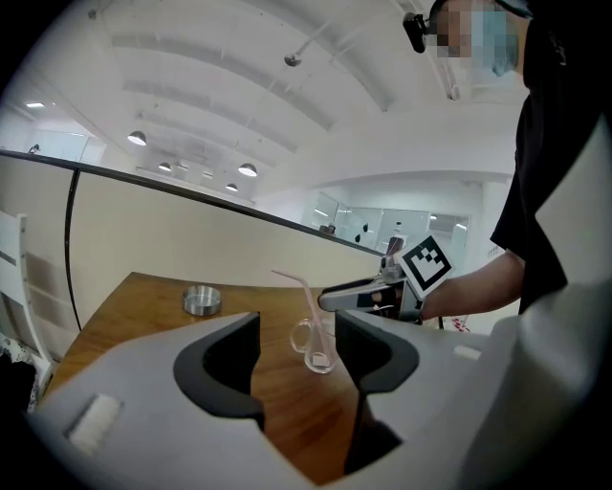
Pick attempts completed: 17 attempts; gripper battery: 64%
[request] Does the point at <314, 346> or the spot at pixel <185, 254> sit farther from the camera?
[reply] the spot at pixel <185, 254>
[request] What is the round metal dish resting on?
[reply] The wooden table
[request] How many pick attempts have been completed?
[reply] 17 pick attempts have been completed.
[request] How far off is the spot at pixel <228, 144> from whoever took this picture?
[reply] 3.79 m
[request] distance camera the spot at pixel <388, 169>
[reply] 1.82 m
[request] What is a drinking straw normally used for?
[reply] Sipping drinks
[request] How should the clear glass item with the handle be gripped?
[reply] Gently, since it may break
